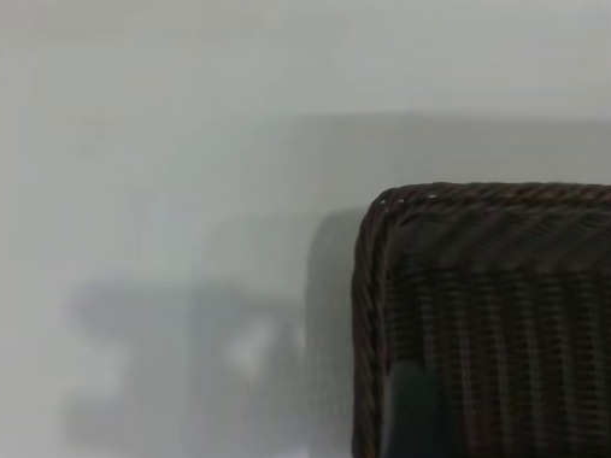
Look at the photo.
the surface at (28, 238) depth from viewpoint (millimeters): 395
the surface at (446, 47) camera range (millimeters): 451
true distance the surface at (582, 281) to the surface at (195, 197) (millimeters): 220
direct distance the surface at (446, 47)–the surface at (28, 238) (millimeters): 266
